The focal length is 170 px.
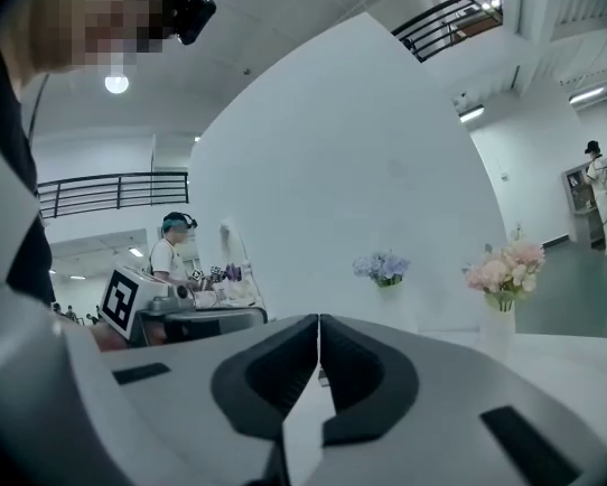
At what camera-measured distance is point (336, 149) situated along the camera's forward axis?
61.2 cm

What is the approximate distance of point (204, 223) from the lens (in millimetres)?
2379

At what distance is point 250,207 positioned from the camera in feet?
3.940

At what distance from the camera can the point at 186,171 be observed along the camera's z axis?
3.533 metres

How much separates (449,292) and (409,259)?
167 mm

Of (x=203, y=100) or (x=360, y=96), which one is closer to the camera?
(x=360, y=96)

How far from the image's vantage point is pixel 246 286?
4.467 feet

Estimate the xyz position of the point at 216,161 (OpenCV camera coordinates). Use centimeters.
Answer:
(-101.1, -91.2, 170.7)

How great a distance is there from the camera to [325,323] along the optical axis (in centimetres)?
9.8

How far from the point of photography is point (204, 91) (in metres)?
3.498

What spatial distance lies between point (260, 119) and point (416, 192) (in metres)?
1.100

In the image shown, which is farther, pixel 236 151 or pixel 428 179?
pixel 236 151

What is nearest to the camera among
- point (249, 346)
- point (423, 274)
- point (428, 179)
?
point (249, 346)

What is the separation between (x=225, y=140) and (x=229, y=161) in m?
0.285

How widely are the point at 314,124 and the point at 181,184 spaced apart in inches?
164.24

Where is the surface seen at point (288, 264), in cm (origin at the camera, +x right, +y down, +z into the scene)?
(-8.7, 12.6, 96.4)

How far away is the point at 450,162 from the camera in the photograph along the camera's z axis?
0.341 meters

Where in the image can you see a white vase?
[497,330]
